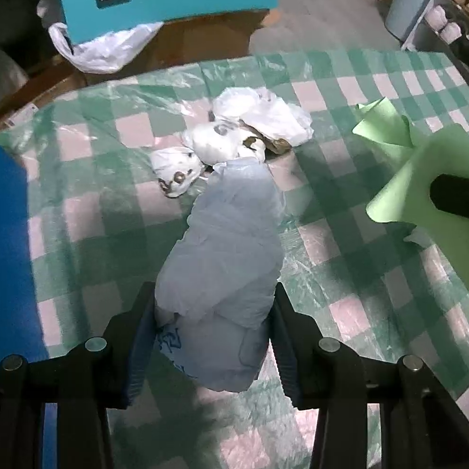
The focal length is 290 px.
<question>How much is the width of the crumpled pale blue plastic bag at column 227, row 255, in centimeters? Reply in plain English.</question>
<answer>Measured across, the crumpled pale blue plastic bag at column 227, row 255 comes to 4.2cm.</answer>
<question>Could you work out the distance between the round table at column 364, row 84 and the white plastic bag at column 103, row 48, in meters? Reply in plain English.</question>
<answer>In the real scene, the round table at column 364, row 84 and the white plastic bag at column 103, row 48 are separated by 0.353m, point to point.</answer>
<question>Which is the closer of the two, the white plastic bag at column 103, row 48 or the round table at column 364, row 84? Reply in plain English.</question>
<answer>Of the white plastic bag at column 103, row 48 and the round table at column 364, row 84, the shallower in depth is the round table.</answer>
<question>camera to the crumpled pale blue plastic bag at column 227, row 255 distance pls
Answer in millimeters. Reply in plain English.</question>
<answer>Looking through the camera, the crumpled pale blue plastic bag at column 227, row 255 is about 100mm away.</answer>
